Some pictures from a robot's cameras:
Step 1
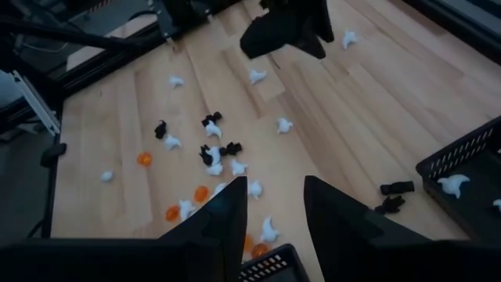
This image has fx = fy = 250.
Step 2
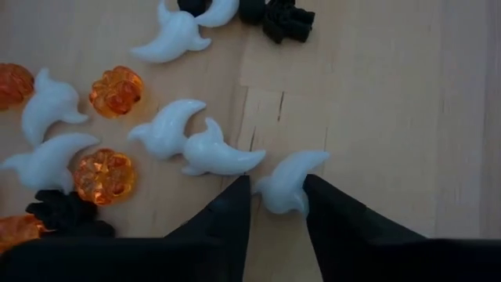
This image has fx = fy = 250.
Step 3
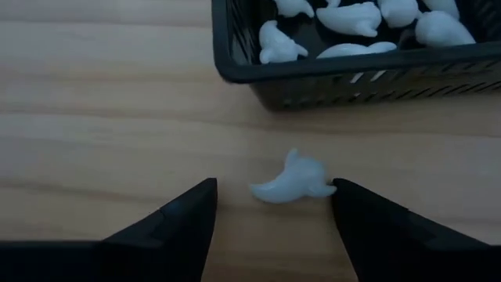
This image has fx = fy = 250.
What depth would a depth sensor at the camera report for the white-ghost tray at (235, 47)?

Around 7.9 cm.

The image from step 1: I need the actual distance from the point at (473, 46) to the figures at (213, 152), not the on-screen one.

I'd say 40.6 cm.

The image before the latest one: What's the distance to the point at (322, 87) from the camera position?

Looks like 11.8 cm.

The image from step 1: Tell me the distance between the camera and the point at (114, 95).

About 56.4 cm.

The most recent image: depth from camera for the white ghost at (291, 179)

Depth: 10.8 cm.

